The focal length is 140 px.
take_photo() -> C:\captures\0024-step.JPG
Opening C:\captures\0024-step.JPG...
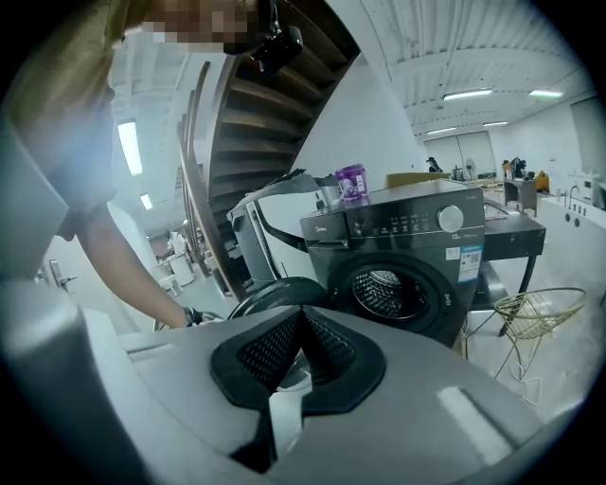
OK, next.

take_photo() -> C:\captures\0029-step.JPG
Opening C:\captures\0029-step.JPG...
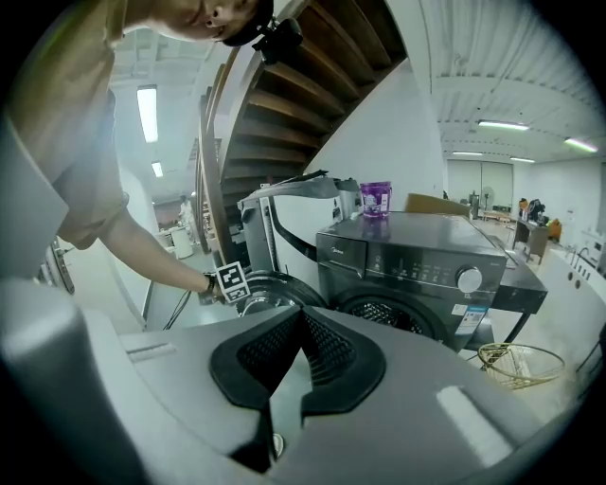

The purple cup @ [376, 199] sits 64.5 centimetres from the camera.
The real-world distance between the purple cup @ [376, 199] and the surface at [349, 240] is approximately 36.4 centimetres.
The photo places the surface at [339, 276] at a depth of 49.2 centimetres.
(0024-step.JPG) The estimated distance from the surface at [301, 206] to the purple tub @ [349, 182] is 29.5 centimetres.
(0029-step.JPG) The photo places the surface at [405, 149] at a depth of 119.2 centimetres.
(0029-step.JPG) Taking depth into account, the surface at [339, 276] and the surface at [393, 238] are 22.6 centimetres apart.
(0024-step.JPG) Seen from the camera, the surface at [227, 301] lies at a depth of 182.9 centimetres.
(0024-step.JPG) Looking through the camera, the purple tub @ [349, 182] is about 70.3 centimetres away.
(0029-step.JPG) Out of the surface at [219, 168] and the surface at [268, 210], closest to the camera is the surface at [268, 210].
